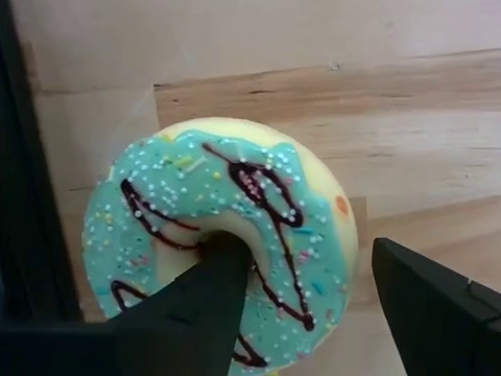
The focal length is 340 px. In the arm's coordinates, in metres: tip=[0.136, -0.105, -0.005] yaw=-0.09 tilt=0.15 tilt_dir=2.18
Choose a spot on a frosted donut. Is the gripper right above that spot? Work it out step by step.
Frosted donut: at (222, 235)
Where the gripper would land: (312, 250)
Error right in the picture ≈ -0.024 m
Error up in the picture ≈ 0.012 m
Picture right, in the arm's axes = (cos(yaw), sin(yaw)) = (cos(-0.09), sin(-0.09)) = (0.996, -0.090)
Picture up, in the arm's axes = (-sin(yaw), cos(yaw)) = (0.090, 0.996)
Move = error right × picture right + error up × picture up = -0.024 × (0.996, -0.090) + 0.012 × (0.090, 0.996) = (-0.023, 0.014) m
New position = tip + move = (0.136, -0.105) + (-0.023, 0.014) = (0.113, -0.091) m
Length of the move = √((-0.023)² + 0.014²) = 0.027 m
Lined up (within 0.02 m)? 0.027 ≥ 0.02, so no
